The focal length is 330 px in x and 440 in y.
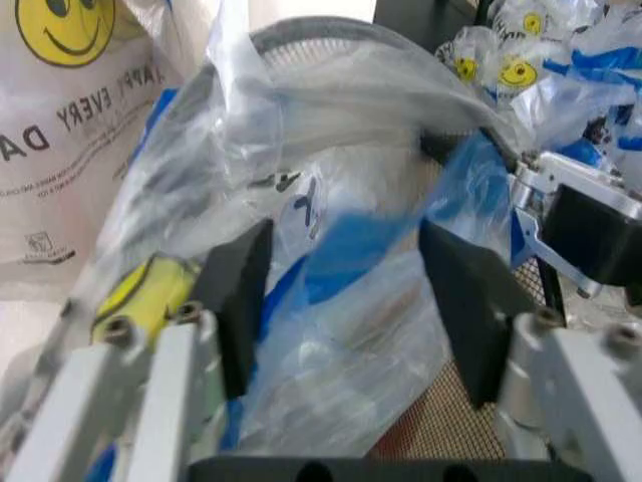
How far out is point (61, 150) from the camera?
25.2cm

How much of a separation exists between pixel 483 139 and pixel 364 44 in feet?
0.28

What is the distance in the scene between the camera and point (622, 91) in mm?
662

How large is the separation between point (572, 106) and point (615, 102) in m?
0.07

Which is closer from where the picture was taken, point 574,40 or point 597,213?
point 597,213

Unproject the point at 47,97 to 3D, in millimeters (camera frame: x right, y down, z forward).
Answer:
(-203, -79, 239)

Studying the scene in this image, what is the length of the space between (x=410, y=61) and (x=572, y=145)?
739 mm

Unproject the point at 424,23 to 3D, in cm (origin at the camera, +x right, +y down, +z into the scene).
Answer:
(37.6, -58.7, 117.2)

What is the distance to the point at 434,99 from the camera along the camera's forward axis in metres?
0.18

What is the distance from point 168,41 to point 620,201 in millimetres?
346

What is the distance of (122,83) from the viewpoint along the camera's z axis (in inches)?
12.20

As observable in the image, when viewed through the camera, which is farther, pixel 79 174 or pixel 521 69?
pixel 521 69

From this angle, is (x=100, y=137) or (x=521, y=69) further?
(x=521, y=69)

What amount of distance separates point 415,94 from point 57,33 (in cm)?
26.1

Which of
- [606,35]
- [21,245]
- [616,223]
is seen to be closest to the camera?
[616,223]

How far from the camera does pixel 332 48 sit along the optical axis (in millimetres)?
170

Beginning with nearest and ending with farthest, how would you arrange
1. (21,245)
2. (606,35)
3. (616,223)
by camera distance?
(616,223)
(21,245)
(606,35)

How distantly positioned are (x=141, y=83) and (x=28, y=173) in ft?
0.43

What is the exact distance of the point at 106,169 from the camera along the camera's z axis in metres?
0.30

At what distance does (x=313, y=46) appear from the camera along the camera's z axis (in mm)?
166

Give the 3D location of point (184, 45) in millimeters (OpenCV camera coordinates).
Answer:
(-124, -133, 295)

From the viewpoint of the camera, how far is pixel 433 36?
1.12 m

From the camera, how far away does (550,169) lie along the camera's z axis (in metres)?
0.17
